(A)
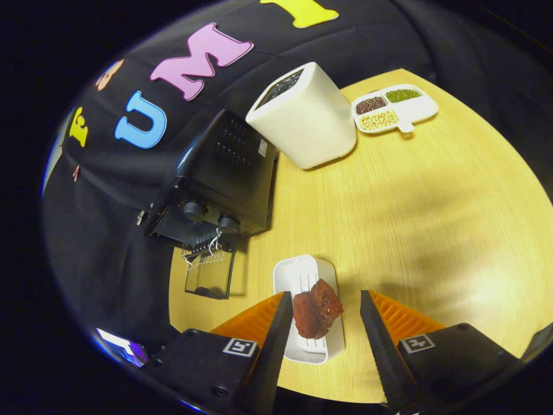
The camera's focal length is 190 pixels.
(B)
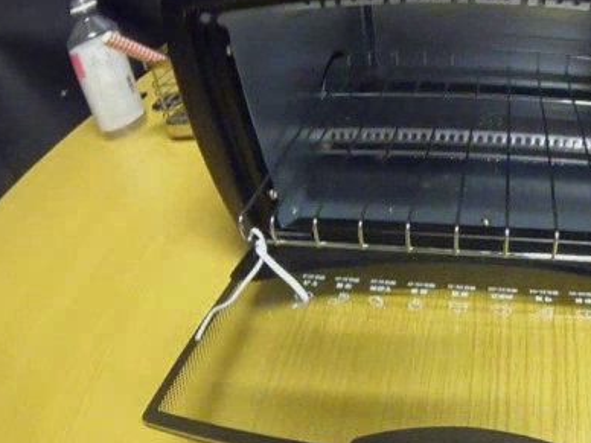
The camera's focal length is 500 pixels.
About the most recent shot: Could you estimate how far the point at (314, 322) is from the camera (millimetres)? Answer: 290 mm from the camera.
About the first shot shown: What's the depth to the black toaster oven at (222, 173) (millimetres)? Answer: Approximately 310 mm.
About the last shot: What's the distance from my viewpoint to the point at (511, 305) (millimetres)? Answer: Close to 255 mm.
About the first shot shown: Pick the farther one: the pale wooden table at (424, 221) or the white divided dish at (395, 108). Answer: I think the white divided dish.
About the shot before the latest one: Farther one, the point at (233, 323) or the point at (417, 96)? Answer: The point at (417, 96) is deeper.
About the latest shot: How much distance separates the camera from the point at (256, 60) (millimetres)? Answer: The point at (256, 60) sits about 244 mm away.
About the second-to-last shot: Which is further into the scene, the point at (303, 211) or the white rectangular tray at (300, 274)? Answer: The point at (303, 211), it's more distant.
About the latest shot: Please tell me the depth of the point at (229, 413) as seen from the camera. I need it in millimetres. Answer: 257 mm, roughly.
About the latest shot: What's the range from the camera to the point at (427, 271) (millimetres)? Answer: 283 mm or so.
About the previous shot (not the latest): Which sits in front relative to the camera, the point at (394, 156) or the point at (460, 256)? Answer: Should be the point at (460, 256).
